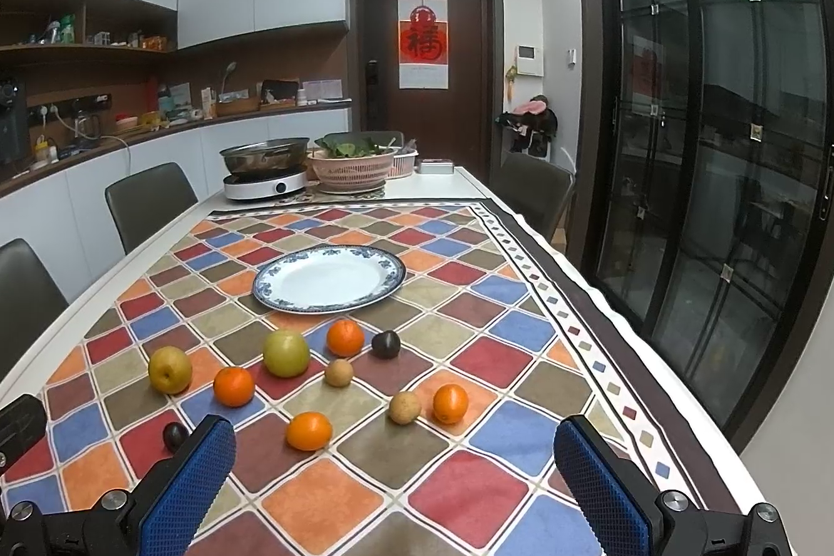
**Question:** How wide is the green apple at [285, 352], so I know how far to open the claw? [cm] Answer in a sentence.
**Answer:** A grasp on the green apple at [285, 352] requires a jaw opening of about 4.7 cm.

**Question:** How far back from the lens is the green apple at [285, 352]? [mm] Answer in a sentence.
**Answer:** In camera coordinates, the green apple at [285, 352] has a depth of 355 mm.

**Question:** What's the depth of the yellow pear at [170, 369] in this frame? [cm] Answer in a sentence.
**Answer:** Measured from the camera, the yellow pear at [170, 369] is 32.5 cm away.

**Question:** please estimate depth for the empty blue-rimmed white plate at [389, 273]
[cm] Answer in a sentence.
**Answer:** From where the picture was taken, the empty blue-rimmed white plate at [389, 273] is about 54.5 cm away.

